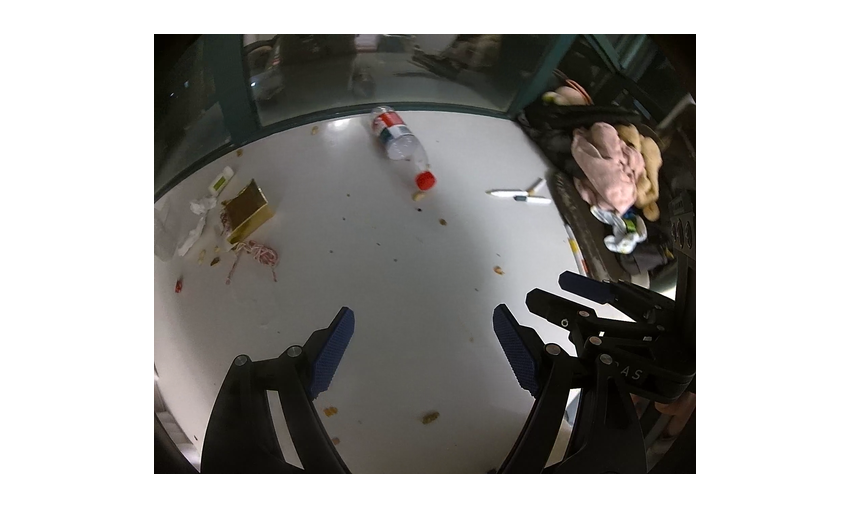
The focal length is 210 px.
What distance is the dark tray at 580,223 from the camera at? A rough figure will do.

404 millimeters

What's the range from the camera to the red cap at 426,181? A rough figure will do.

316 millimeters

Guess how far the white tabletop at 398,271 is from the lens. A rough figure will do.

289 millimeters

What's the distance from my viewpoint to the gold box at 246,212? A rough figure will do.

226 millimeters

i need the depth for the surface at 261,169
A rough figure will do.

292 millimeters

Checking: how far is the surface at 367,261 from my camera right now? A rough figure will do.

284 millimeters

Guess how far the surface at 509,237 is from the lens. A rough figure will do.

364 millimeters

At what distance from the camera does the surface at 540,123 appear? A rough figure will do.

503 millimeters

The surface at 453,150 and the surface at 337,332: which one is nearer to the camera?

the surface at 337,332

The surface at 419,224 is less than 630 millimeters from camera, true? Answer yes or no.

yes

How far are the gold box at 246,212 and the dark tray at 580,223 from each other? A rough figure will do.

679 millimeters

